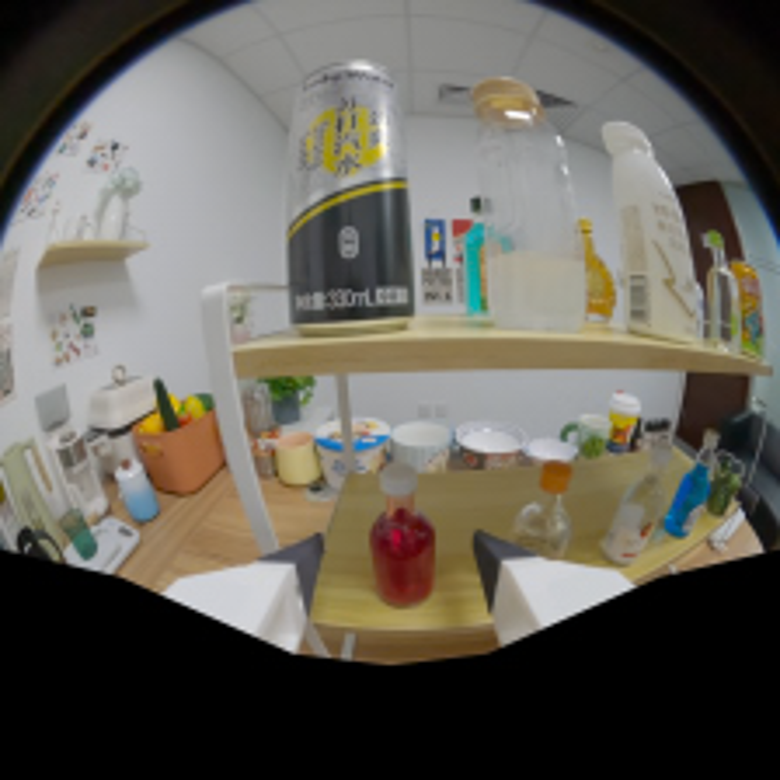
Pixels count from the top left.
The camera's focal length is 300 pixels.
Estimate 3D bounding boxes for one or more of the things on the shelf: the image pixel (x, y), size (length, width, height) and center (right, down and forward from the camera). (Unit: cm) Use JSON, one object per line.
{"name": "red liquid bottle", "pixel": [402, 541], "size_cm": [3.3, 2.9, 9.6], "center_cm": [0.9, 9.3, 15.2]}

